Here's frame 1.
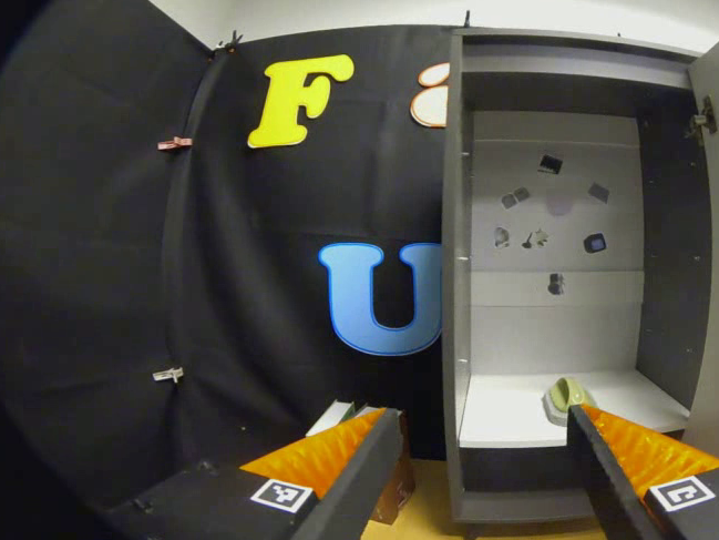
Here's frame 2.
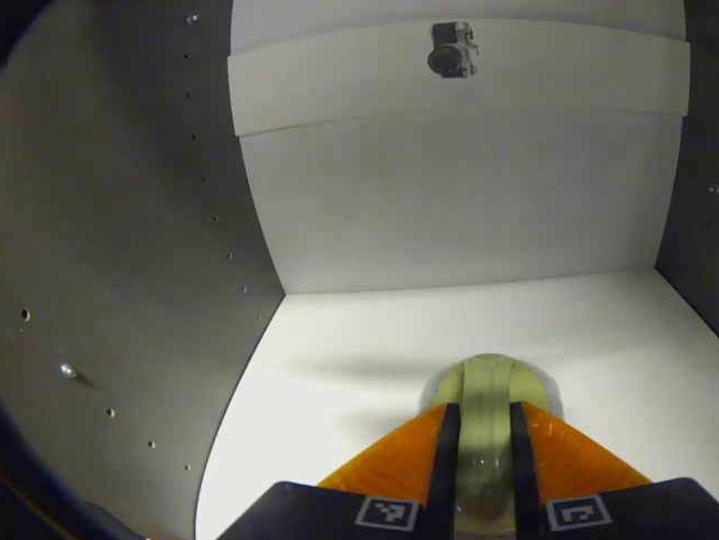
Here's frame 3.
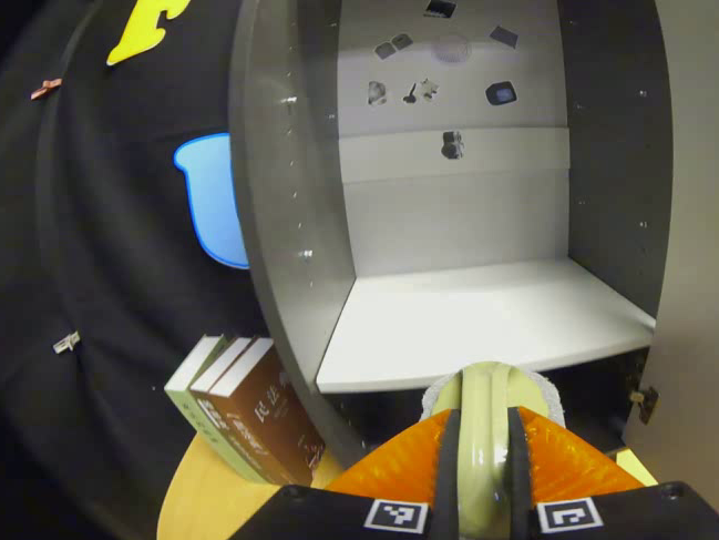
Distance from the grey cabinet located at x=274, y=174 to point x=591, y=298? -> 38.9cm
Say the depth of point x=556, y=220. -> 50.3cm
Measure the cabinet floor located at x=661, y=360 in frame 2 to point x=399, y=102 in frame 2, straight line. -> 27.8cm
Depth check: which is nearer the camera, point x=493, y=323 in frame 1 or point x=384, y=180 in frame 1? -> Point x=493, y=323 in frame 1
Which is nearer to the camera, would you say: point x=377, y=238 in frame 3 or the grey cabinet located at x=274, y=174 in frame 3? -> The grey cabinet located at x=274, y=174 in frame 3
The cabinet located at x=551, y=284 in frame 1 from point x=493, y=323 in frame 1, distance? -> 14.7cm
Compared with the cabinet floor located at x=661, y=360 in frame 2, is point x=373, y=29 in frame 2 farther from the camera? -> Yes
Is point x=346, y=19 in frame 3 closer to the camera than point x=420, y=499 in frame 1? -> Yes
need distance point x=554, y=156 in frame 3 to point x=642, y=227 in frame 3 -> 23.6cm
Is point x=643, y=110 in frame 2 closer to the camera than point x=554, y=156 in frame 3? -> Yes
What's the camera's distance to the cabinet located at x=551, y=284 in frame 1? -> 61.9cm
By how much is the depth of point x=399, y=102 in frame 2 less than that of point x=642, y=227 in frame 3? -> 6.4cm
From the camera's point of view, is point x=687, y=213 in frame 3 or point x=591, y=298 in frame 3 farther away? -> Point x=591, y=298 in frame 3
